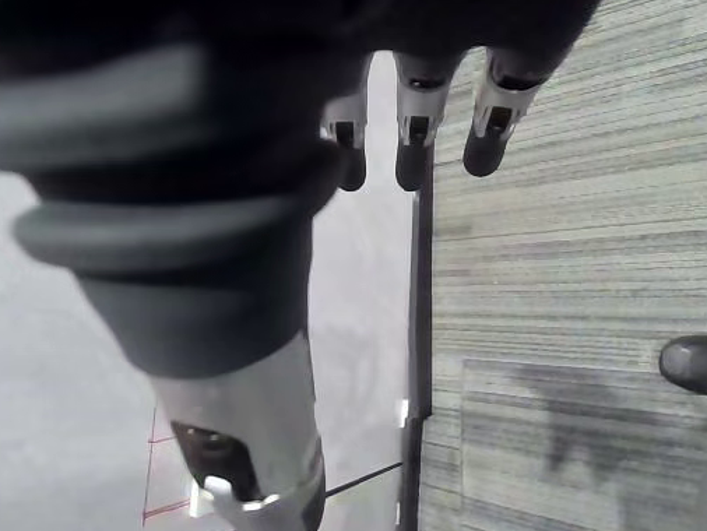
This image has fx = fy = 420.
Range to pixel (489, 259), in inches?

27.1 in

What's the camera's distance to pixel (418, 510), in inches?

26.5 in

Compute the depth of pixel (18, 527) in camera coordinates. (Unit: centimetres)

25.2 cm

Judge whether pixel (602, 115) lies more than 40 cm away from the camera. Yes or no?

yes

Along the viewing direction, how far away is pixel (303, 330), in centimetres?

6.8 cm

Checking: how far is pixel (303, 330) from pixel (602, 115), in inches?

28.3 in

